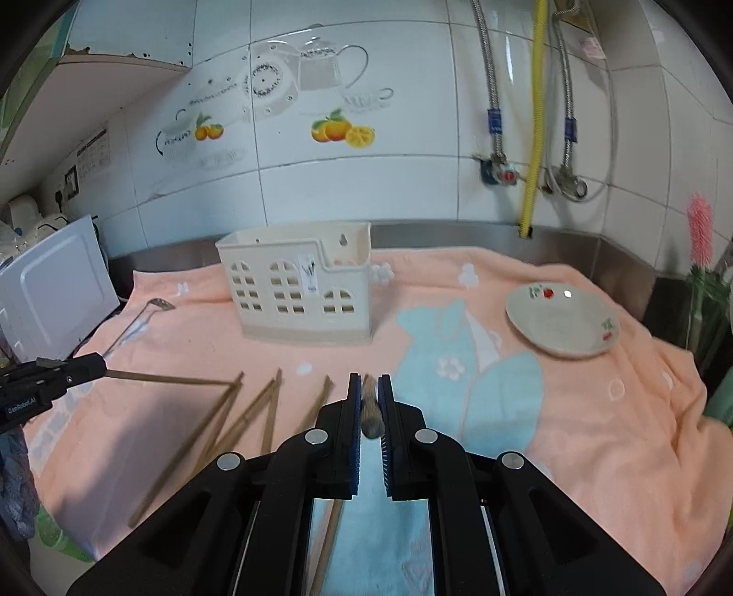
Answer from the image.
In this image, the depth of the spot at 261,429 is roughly 25.1 centimetres.
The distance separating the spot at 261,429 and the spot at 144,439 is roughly 15.2 centimetres.
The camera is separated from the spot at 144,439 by 22.3 centimetres.
